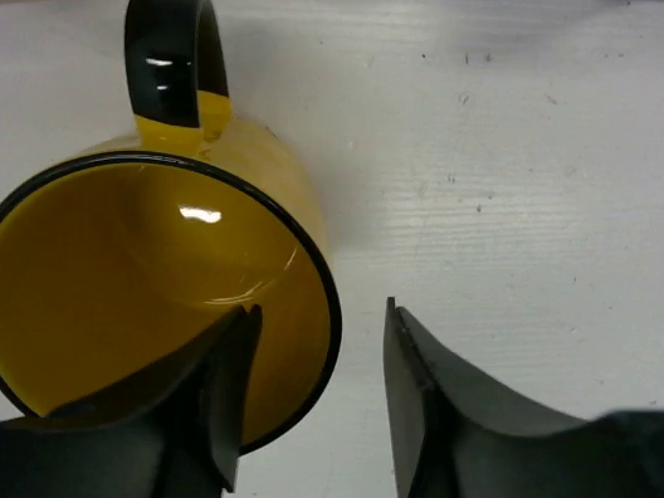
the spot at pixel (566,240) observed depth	21 cm.
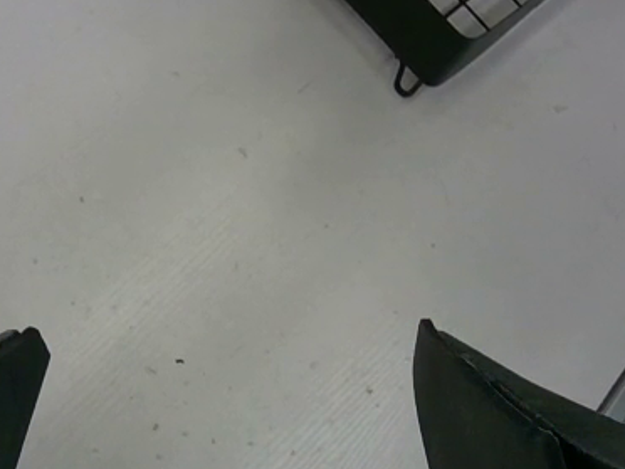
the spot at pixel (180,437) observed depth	34 cm.
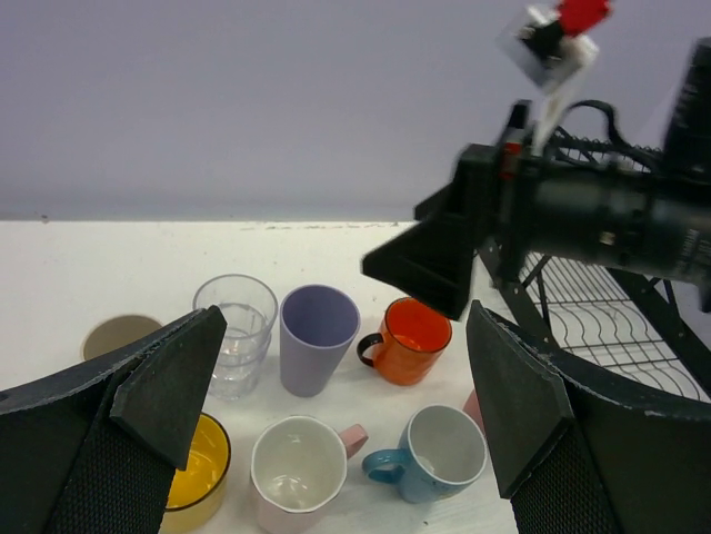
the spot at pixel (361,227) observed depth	78 cm.
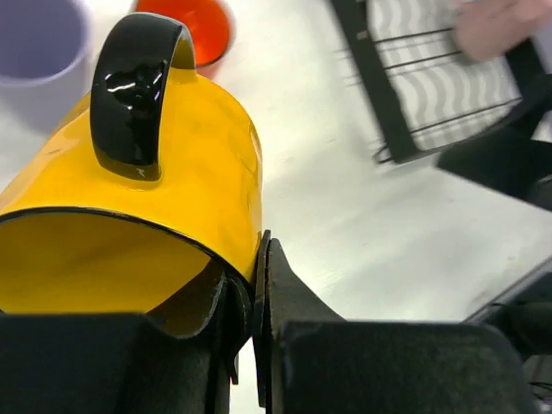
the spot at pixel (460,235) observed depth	51 cm.
